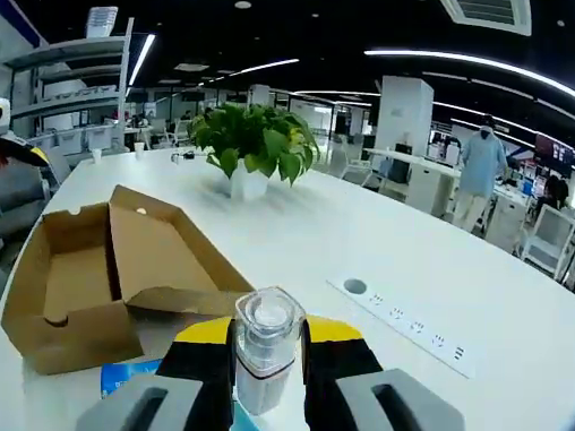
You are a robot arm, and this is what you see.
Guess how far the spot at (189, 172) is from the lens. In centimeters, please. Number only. 93.9
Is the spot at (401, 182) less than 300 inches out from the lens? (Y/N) Y
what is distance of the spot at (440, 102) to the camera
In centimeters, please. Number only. 473.2
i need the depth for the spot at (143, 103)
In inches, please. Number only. 197.0
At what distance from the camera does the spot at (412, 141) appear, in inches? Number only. 181.9
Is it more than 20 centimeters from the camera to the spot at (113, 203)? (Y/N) Y
